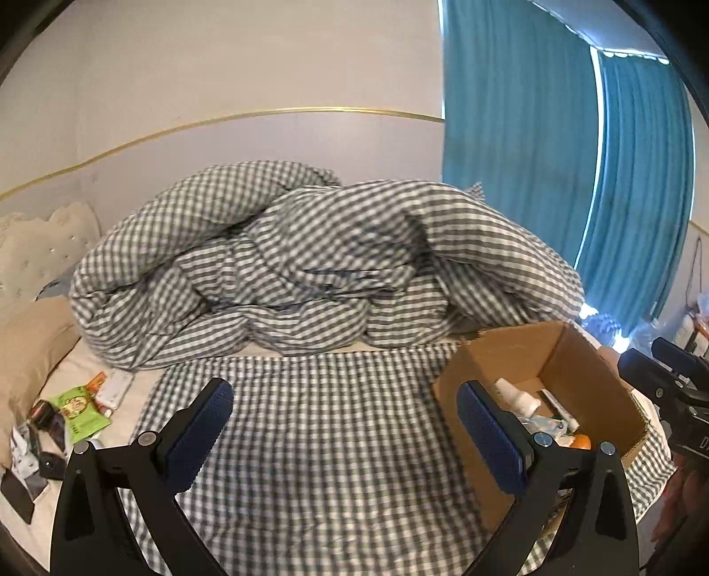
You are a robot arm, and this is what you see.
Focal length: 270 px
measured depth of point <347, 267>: 496 mm.
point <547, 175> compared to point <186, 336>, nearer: Point <186, 336>.
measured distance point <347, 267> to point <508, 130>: 1533 mm.
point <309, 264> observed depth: 482 mm.
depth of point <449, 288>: 514 mm.
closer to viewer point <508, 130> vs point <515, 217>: Point <508, 130>.
